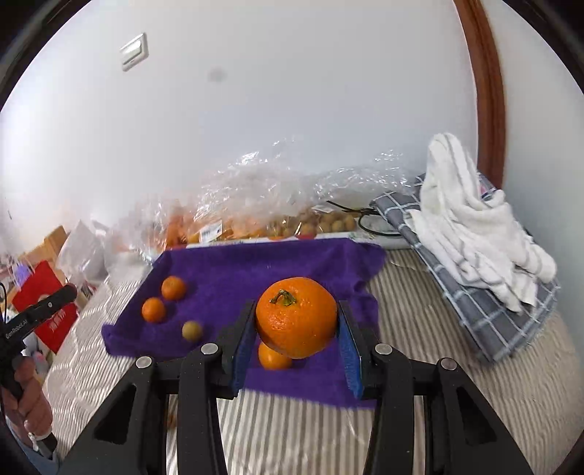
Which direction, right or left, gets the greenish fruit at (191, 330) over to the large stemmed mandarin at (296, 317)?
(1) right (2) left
1

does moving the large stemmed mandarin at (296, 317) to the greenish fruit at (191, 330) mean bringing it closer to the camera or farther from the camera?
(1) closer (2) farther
2

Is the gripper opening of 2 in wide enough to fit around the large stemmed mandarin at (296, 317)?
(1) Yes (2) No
1

